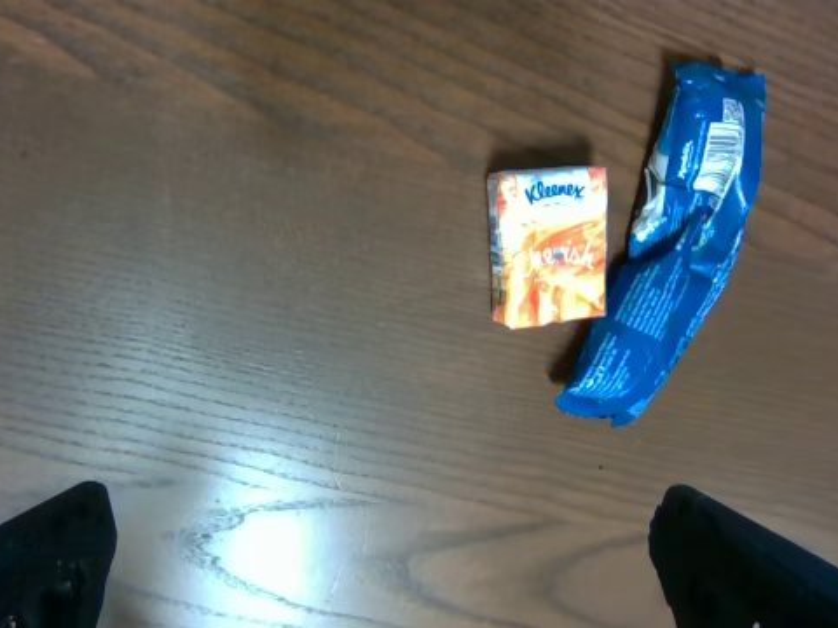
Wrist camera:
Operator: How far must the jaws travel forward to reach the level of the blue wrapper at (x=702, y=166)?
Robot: Only counting the approach direction, the blue wrapper is forward of the fingertip plane by 207 millimeters.
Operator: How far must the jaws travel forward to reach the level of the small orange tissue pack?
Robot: Only counting the approach direction, the small orange tissue pack is forward of the fingertip plane by 187 millimeters.
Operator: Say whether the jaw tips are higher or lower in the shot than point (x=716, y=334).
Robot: In the shot, the jaw tips appear lower than point (x=716, y=334).
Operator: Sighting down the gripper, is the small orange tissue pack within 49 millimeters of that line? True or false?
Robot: False
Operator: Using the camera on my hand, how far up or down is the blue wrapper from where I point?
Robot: In gripper coordinates, the vertical delta from the gripper's pointing axis to the blue wrapper is 17 millimeters up.
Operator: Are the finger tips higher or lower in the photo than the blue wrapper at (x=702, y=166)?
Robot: In the photo, the finger tips appear lower than the blue wrapper at (x=702, y=166).
